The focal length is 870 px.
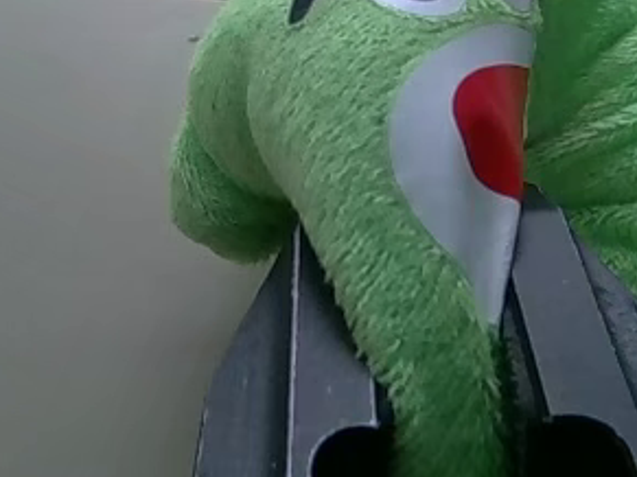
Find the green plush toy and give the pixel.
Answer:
(493, 97)

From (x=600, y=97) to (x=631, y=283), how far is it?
2.2 cm

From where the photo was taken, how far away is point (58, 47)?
0.442 ft

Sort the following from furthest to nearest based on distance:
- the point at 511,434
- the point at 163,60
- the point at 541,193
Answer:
1. the point at 163,60
2. the point at 541,193
3. the point at 511,434

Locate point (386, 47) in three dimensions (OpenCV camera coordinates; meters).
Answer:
(0.006, -0.017, 0.077)

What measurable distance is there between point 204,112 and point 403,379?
45 mm

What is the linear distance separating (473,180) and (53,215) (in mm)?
70

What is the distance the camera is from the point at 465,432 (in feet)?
0.215

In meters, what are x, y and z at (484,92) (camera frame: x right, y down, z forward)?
(0.015, -0.013, 0.078)

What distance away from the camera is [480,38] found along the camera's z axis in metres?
0.081

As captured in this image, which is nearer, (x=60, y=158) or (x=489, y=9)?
(x=489, y=9)

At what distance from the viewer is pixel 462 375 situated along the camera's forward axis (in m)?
0.066

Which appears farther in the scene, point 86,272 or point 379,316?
point 86,272

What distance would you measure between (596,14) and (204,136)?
0.049 metres

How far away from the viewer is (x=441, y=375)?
0.066 metres

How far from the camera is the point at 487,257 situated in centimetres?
7.2

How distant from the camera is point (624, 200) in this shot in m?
0.103

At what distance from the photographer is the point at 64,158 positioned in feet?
0.415
